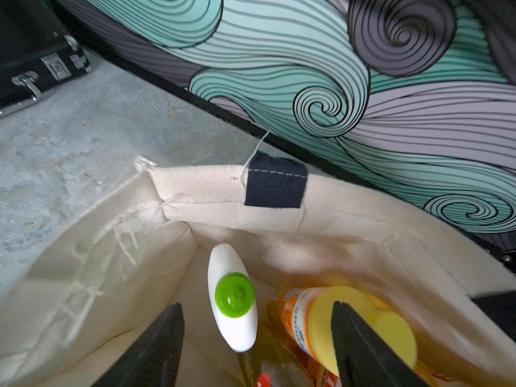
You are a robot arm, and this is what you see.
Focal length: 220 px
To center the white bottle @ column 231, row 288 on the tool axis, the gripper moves 1.7 centimetres left and 4.4 centimetres down.
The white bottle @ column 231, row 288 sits 16.3 centimetres from the camera.
